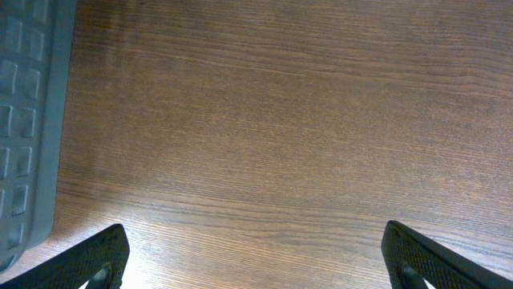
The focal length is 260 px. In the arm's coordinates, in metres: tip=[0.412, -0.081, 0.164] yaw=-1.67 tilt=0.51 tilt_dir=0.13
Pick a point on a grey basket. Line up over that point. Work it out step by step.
Grey basket: pixel (36, 20)
Spot straight below the gripper: (278, 185)
Offset right in the picture ≈ -0.222 m
Offset up in the picture ≈ 0.155 m
Picture right, in the arm's axes = (cos(yaw), sin(yaw)) = (cos(-1.67), sin(-1.67)) = (-0.099, -0.995)
Picture up, in the arm's axes = (-sin(yaw), cos(yaw)) = (0.995, -0.099)
Move = offset right × picture right + offset up × picture up = -0.222 × (-0.099, -0.995) + 0.155 × (0.995, -0.099) = (0.176, 0.206) m
Goal = tip + move = (0.412, -0.081) + (0.176, 0.206) = (0.588, 0.125) m
Length of the move = √(0.176² + 0.206²) = 0.271 m
Lined up already (within 0.02 m)? 0.271 ≥ 0.02, so no
